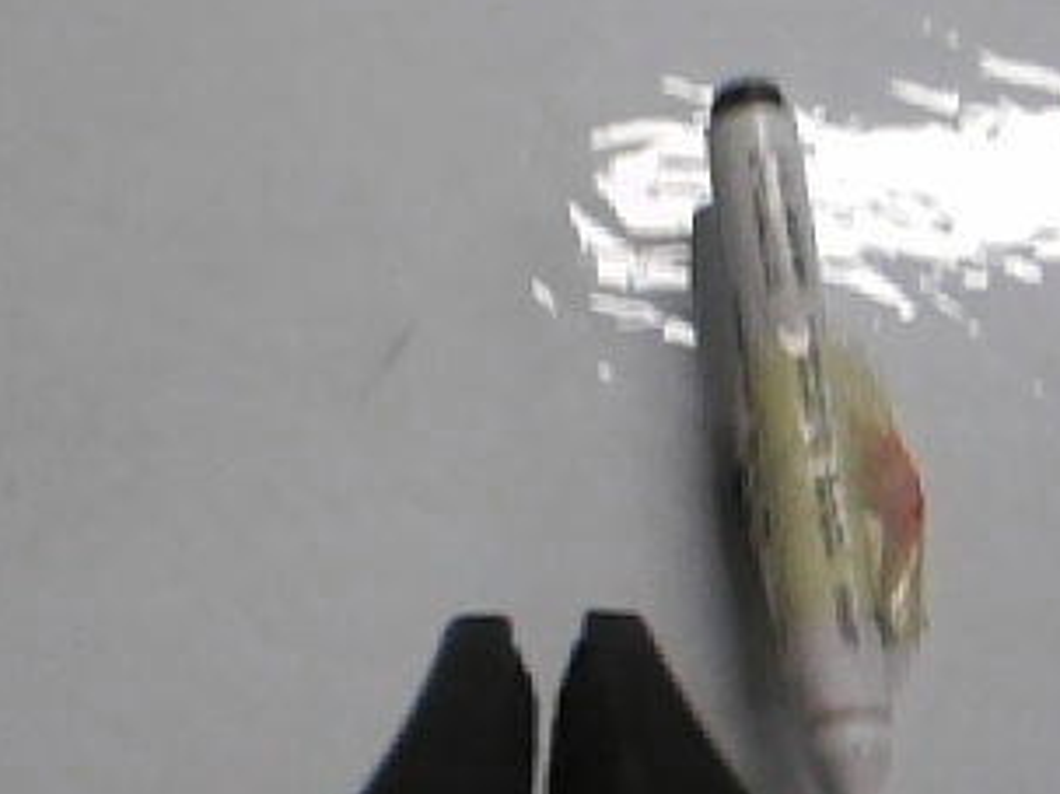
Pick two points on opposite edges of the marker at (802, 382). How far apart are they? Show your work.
True span ≈ 11.0 cm
Edge pixels: (728, 86), (891, 738)
Span in pixels = sqrt((891 - 728)^2 + (738 - 86)^2) = 672 px
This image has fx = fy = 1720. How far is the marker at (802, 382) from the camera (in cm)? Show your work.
Distance from the camera = focal length * true span / span in pixels = 1720 * 11.0 / 672 = 28.2 cm
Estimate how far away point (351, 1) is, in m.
0.334
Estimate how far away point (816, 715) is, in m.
0.253
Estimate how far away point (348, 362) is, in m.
0.301
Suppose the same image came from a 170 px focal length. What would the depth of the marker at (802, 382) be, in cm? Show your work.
Distance from the camera = focal length * true span / span in pixels = 170 * 11.0 / 672 = 2.8 cm
